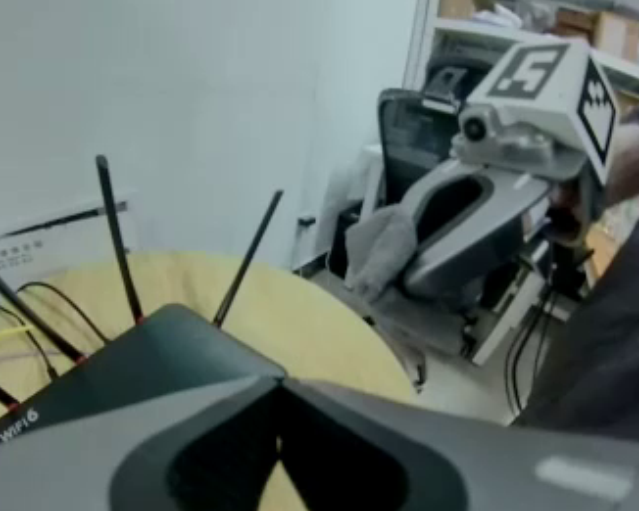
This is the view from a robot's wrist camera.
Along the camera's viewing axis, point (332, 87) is 98.4cm out.
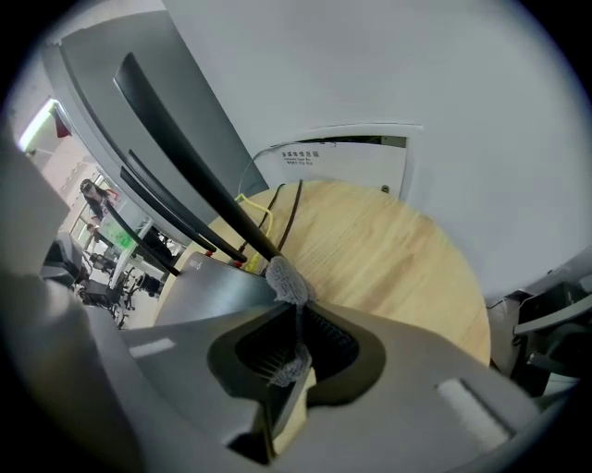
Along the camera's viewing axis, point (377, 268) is 14.5cm out.
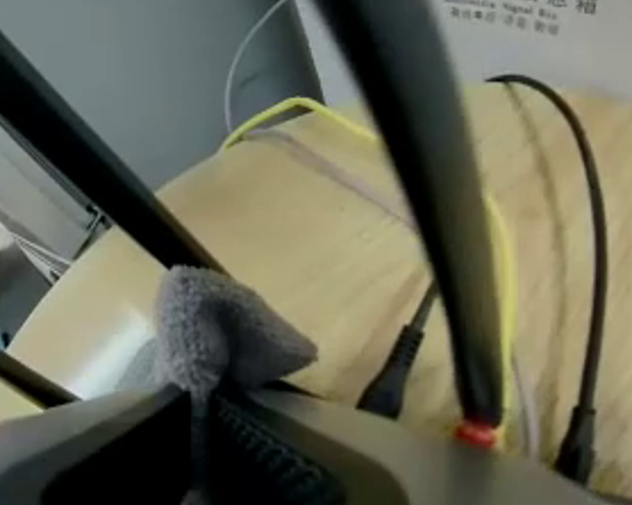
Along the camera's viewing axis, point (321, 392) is 15.2cm out.
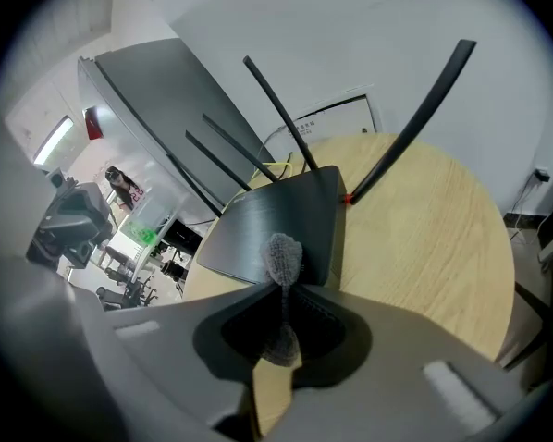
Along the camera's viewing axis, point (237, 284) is 20.6cm out.
